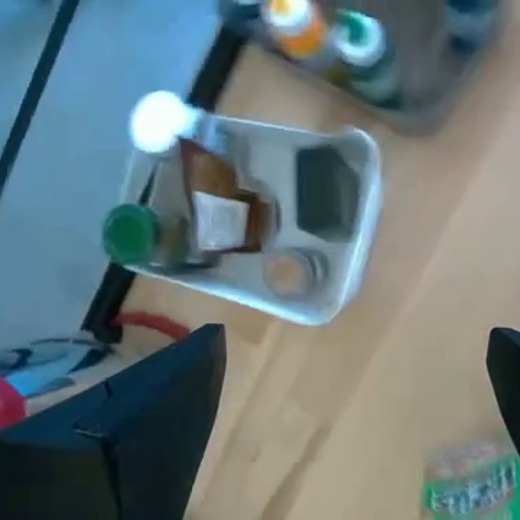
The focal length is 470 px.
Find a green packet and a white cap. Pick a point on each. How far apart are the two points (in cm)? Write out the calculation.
Green packet: at (478, 488), depth: about 36.0 cm
White cap: at (165, 117), depth: about 32.2 cm
Gap in the image plane: about 36.0 cm
Depth gap = 36.0 - 32.2 = 3.8 cm
Total distance = sqrt(gap in the image plane^2 + depth gap^2) = sqrt(36.0^2 + 3.8^2) = 36.2 cm
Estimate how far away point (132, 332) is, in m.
0.450
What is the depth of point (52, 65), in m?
1.441
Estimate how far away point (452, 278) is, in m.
0.372
